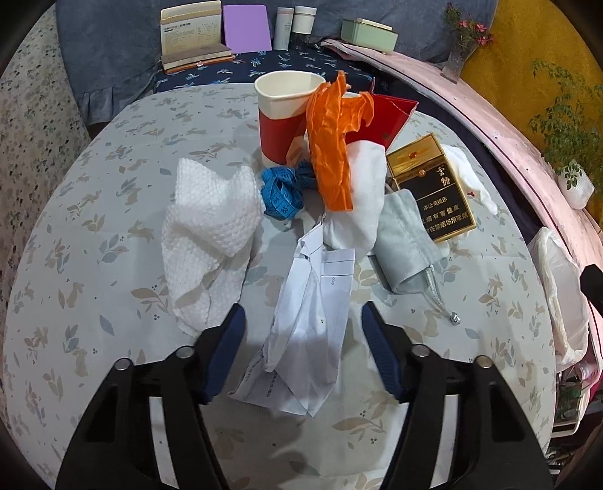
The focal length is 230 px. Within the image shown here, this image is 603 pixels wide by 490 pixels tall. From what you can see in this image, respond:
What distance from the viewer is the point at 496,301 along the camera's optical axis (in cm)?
16.5

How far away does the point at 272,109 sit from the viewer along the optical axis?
0.141 metres

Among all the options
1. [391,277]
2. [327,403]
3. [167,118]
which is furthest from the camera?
[167,118]

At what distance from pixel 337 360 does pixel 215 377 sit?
0.070 meters

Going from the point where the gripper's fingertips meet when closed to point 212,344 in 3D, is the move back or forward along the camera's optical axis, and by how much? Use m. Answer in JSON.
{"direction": "back", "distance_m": 0.052}

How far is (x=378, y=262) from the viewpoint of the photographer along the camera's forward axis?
6.75 inches

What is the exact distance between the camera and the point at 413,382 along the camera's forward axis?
0.062 m

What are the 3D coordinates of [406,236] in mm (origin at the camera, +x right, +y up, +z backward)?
(78, 6, -163)

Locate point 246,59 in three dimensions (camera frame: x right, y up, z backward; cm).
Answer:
(-16.9, 55.8, -51.7)

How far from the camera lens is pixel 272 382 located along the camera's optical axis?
4.45 inches

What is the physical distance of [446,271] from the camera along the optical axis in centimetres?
17.5

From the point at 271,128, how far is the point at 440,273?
7.19 inches

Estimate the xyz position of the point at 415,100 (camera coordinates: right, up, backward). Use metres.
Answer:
(0.372, 0.478, -0.589)

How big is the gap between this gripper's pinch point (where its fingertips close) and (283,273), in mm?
34

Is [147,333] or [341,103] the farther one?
[147,333]

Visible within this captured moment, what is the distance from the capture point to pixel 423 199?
177 mm

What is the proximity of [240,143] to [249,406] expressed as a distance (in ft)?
0.786

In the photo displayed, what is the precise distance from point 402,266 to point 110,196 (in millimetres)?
273

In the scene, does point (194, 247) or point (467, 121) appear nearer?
point (194, 247)

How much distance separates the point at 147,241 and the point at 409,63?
3.332ft

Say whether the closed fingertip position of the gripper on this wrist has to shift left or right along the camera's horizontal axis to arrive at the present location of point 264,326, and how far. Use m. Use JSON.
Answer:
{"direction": "left", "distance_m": 0.024}

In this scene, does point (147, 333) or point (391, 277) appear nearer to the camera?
point (147, 333)

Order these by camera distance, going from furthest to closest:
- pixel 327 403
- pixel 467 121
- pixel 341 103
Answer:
pixel 467 121, pixel 327 403, pixel 341 103

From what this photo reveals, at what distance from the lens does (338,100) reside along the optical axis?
0.093m

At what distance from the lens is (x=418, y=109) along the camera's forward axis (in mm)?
607

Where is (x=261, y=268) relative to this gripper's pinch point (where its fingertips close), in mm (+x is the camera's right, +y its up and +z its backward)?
(-28, 19, -27)

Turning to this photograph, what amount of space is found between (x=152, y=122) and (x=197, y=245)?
0.863 feet
